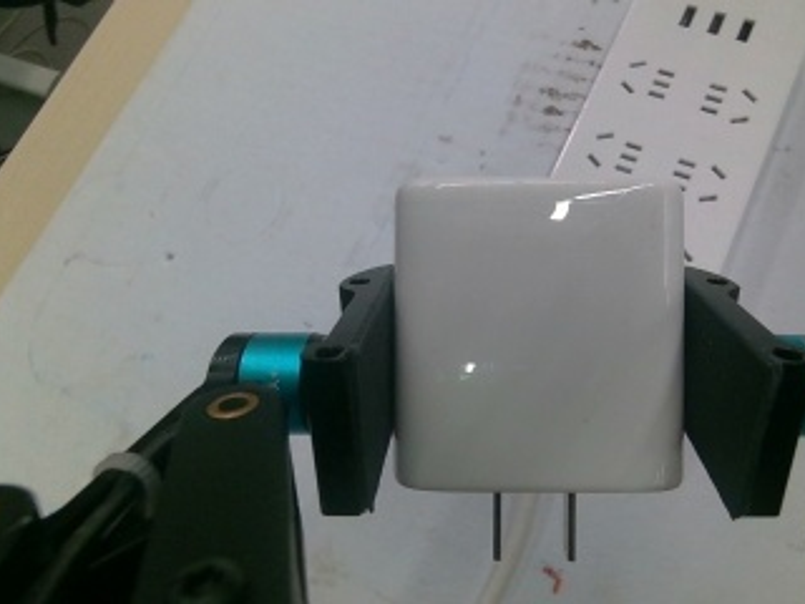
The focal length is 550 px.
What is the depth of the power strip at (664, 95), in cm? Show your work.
True size ≈ 8.5 cm
Edge pixels: (601, 70), (771, 139)
Size in pixels = √((771 − 601)² + (139 − 70)²) = 183 px
Distance from the camera = focal length × true size ÷ size in pixels = 550 × 8.5 ÷ 183 = 25.5 cm
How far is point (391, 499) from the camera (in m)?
0.256
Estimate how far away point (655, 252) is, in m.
0.078
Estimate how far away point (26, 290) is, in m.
0.325
